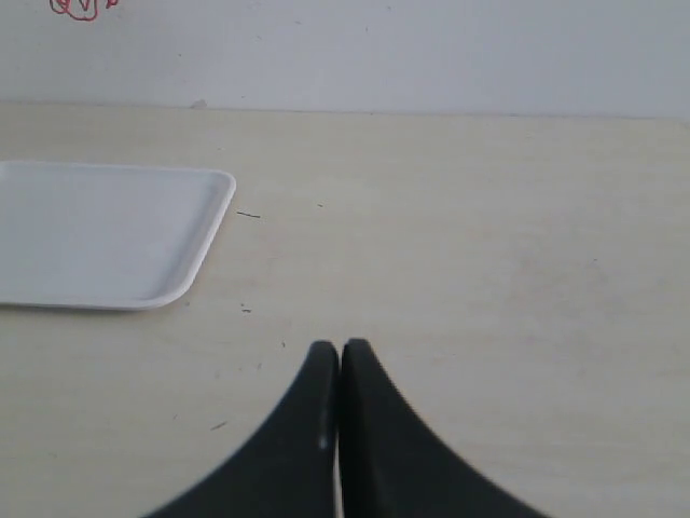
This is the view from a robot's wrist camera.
**Camera-wise, the spot at (649, 206) or the spot at (438, 486), which is closer?**
spot at (438, 486)

**Camera-wise, the spot at (274, 31) or the spot at (358, 289), which is closer?**
spot at (358, 289)

**Camera-wise, the spot at (136, 237) or the spot at (53, 185), which is closer?**
spot at (136, 237)

**Estimate the true distance between the spot at (136, 237) and the spot at (358, 289). Measure in meters. Number only.**
0.196

**The spot at (381, 406) and the spot at (649, 206): distance? Measure in meters. Number only.**
0.488

**What depth does the camera see the spot at (381, 406) at? Measure in meters. Number only.**
0.087

